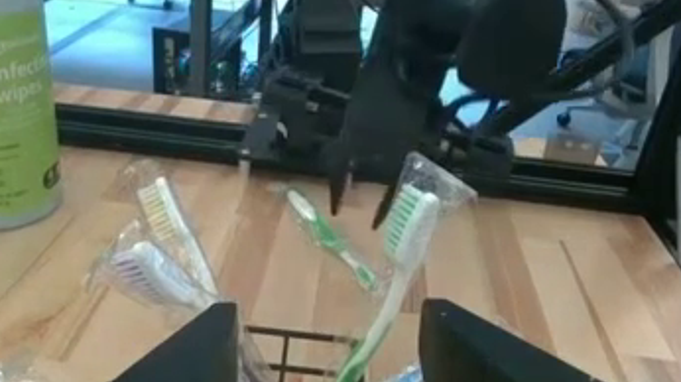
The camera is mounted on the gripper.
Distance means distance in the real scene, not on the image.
1. The point at (x=160, y=119) is how far from the point at (x=243, y=180)?
That's roughly 142 millimeters.
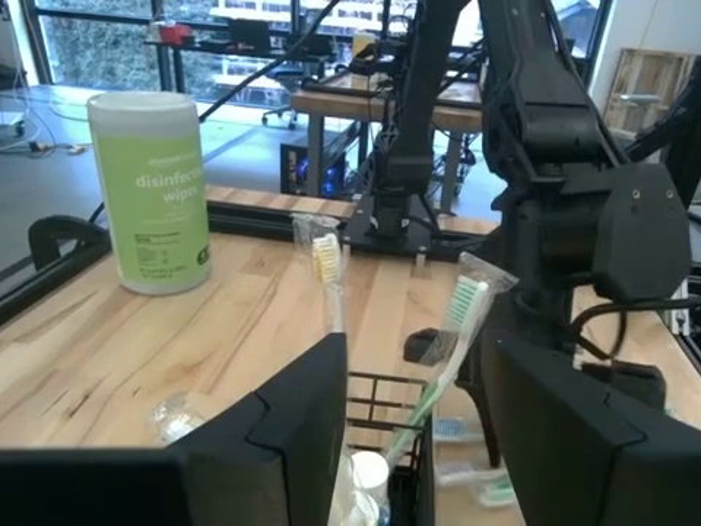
2. The point at (x=519, y=50) is how far from the point at (x=517, y=443)?
That's roughly 324 millimeters.
